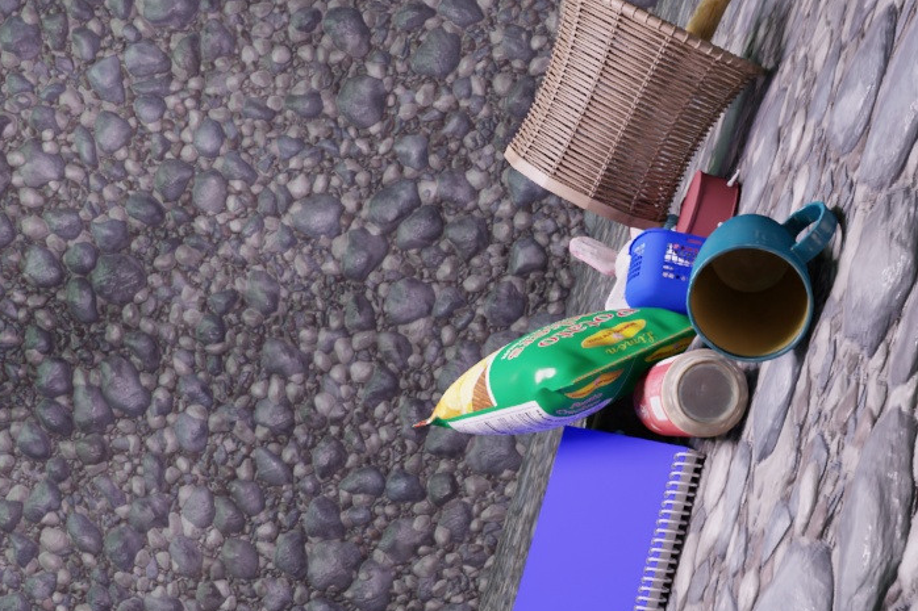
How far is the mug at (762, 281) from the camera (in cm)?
83.0
